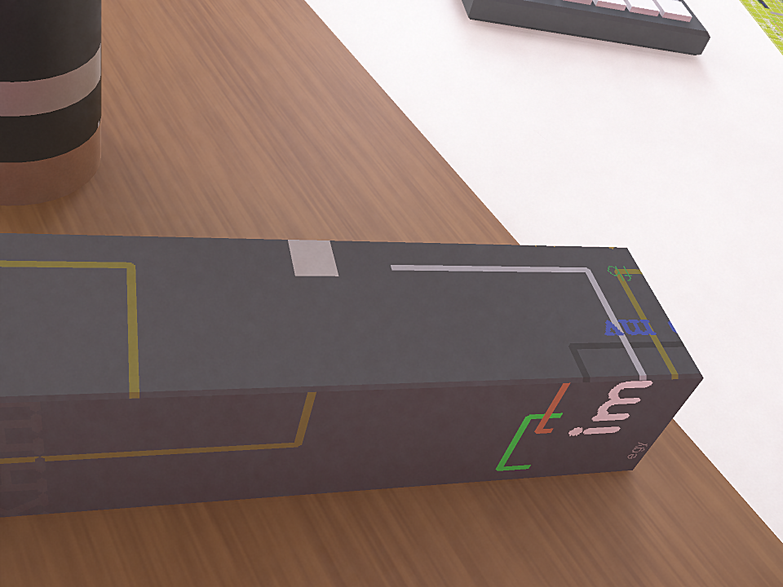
How far is pixel (15,88) from where the picture was taken? Answer in centimeters. Number only.
21
Estimate depth: pixel (6,537). Answer in centimeters. Number only.
17
Measure how much further back pixel (694,412) is relative to pixel (175,252). Answer in centimeters. Number only.
8
From the camera, how far is pixel (33,165)? Answer in centimeters. Number only.
23
Distance of pixel (618,189) from the lens? Answer in centimeters. Number only.
34
Not the pixel distance, the real one: how far is pixel (15,88) from pixel (6,537)? Answer in centimeters. Number only.
11
How far away from the viewer does pixel (112,333) sit? Answer in centimeters. Number only.
16
how far pixel (694,412) from pixel (618,189)
Answer in centimeters. Number only.
11
